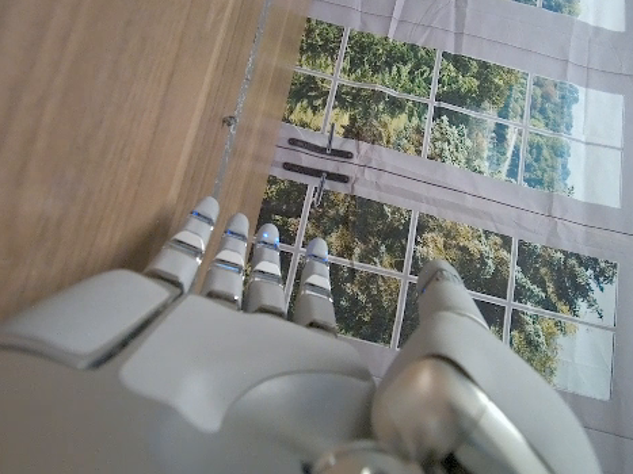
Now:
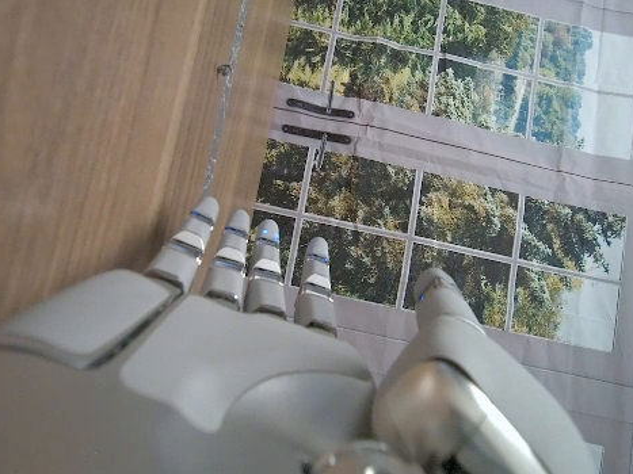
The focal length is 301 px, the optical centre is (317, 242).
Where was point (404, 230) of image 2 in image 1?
[399, 269]
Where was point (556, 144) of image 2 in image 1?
[547, 190]
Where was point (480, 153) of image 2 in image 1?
[474, 196]
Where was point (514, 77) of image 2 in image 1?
[505, 126]
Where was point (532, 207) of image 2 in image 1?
[525, 251]
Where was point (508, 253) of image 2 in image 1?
[503, 296]
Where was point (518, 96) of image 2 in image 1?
[510, 144]
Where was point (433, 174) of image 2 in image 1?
[428, 214]
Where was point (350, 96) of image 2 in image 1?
[349, 138]
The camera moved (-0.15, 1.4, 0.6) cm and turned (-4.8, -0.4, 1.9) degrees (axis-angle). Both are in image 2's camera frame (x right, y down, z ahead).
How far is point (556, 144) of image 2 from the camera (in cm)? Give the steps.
In image 1: (547, 190)
Lens distortion: small, but non-square pixels can throw off triangulation
Depth by eye ≈ 57.4 cm
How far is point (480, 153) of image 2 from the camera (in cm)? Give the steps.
In image 1: (474, 196)
Lens distortion: small, but non-square pixels can throw off triangulation
Depth by eye ≈ 56.2 cm
